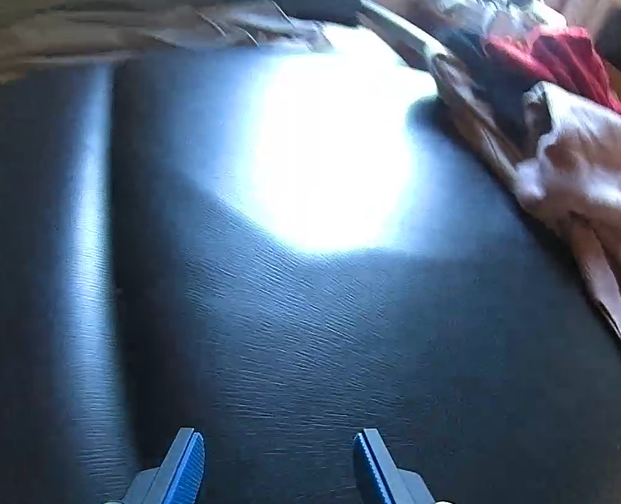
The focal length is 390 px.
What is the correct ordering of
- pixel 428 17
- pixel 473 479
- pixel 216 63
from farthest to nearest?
pixel 428 17 > pixel 216 63 > pixel 473 479

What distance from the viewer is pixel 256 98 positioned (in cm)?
30.6

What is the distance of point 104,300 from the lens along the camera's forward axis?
156 mm

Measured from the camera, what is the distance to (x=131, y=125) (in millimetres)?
252

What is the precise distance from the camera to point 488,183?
30.4cm

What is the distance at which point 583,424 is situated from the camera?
0.172 m

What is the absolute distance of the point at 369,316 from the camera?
183 millimetres

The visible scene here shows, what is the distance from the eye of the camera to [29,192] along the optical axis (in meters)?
0.192

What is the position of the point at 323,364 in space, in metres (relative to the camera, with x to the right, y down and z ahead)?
(0.006, 0.048, 0.160)

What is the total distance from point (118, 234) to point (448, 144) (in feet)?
0.938

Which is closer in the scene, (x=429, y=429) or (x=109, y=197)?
(x=429, y=429)

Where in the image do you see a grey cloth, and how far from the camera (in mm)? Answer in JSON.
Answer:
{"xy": [99, 30], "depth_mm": 506}

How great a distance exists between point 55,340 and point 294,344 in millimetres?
106

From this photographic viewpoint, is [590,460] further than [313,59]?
No

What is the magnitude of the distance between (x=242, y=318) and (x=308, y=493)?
0.079 m

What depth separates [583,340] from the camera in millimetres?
214

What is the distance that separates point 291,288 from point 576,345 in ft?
0.641

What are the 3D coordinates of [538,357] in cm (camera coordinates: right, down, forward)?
(13.6, 5.5, 19.4)
